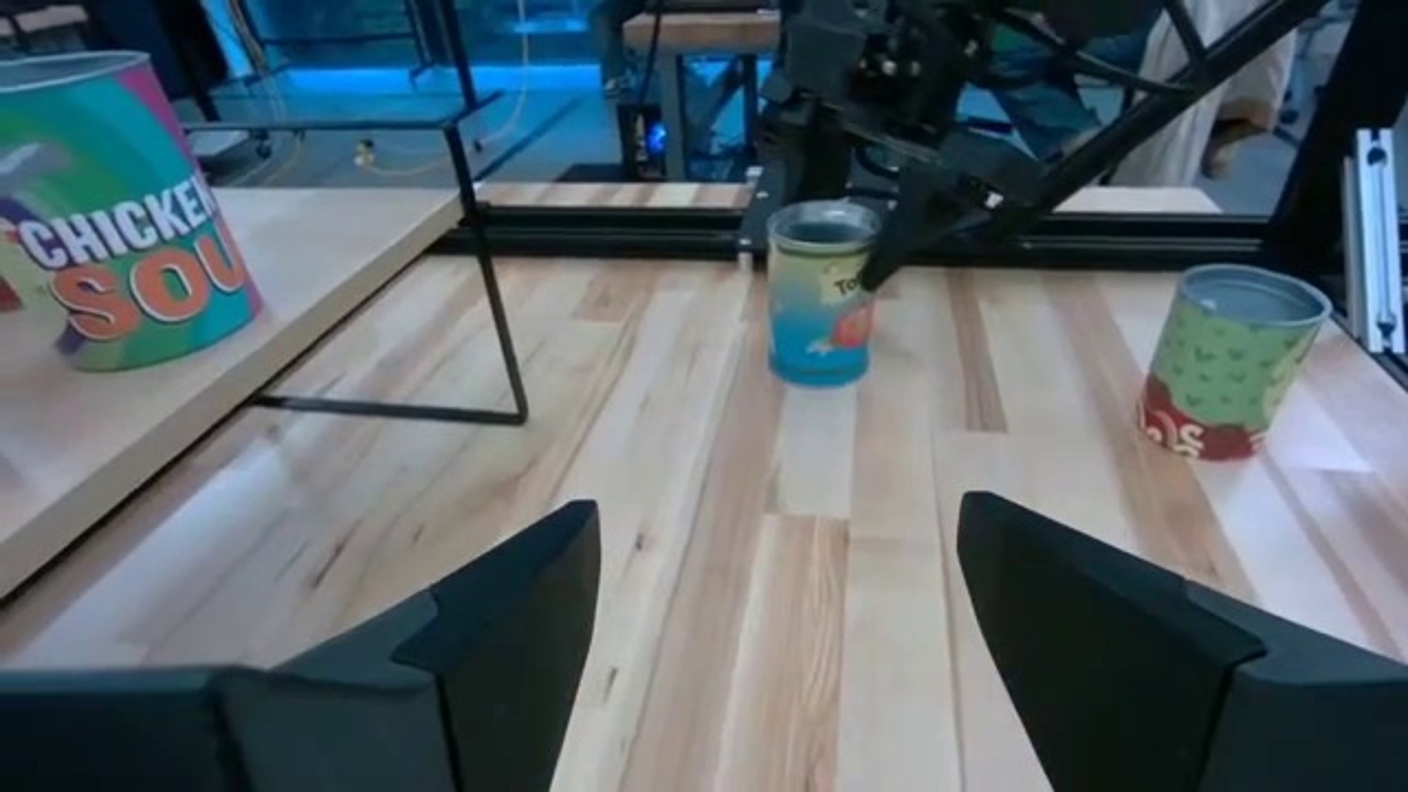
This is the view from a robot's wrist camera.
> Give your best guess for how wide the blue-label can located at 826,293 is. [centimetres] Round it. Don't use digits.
six centimetres
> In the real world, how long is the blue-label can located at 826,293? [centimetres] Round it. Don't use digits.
eleven centimetres
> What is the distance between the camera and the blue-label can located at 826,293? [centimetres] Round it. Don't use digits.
forty-two centimetres
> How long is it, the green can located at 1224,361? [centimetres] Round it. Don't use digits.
eleven centimetres
